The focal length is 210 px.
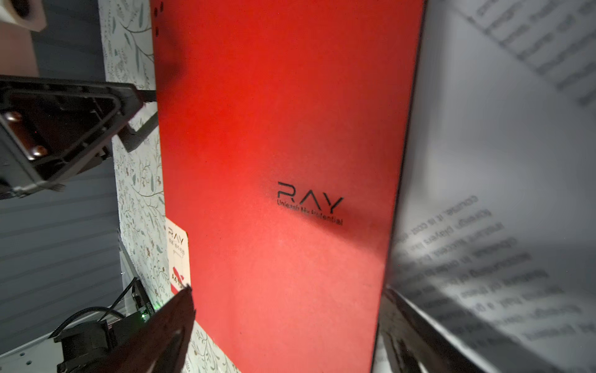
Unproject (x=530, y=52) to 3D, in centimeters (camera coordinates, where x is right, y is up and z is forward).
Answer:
(7.3, 3.6, 6.3)

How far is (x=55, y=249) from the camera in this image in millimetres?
546

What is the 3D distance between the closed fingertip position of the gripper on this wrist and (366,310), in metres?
0.04

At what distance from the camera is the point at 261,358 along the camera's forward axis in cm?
16.2

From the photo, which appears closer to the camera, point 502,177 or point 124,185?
point 502,177

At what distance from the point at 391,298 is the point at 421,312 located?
1.9 centimetres

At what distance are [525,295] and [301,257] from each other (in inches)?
3.53

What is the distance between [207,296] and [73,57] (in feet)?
1.88

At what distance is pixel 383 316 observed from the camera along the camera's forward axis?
95 mm

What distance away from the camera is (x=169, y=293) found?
348 mm

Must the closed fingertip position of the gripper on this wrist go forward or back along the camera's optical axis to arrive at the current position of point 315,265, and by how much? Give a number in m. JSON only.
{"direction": "forward", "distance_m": 0.024}

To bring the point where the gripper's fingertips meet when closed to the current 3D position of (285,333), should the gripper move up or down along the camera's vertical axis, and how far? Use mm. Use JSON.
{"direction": "down", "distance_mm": 45}

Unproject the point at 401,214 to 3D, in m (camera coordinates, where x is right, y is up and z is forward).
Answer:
(0.051, -0.014, 0.094)

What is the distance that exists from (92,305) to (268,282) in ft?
2.80

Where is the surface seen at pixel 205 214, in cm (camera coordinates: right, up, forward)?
(-7.3, -2.7, 18.4)

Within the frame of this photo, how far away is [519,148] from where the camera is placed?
6.7cm

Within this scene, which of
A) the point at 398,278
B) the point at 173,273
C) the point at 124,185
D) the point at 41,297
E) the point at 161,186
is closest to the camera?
the point at 398,278

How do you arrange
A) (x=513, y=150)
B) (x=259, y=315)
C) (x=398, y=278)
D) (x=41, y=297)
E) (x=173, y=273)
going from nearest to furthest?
(x=513, y=150) → (x=398, y=278) → (x=259, y=315) → (x=173, y=273) → (x=41, y=297)

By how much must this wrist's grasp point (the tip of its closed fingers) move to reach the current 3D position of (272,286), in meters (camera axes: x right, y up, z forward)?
(-0.010, -0.015, 0.047)

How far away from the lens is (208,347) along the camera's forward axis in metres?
0.26

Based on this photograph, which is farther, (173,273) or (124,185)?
(124,185)

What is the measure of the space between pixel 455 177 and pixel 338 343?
10.1cm

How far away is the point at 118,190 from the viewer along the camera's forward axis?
52.4 centimetres

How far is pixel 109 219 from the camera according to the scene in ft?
2.00

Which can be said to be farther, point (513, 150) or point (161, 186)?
point (161, 186)

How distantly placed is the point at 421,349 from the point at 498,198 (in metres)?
0.06

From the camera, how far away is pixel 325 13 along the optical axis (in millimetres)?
92
